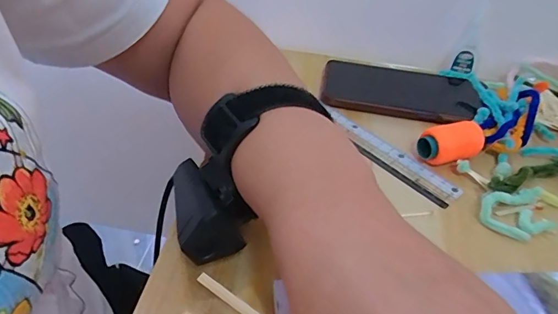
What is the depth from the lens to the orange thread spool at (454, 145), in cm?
34.2
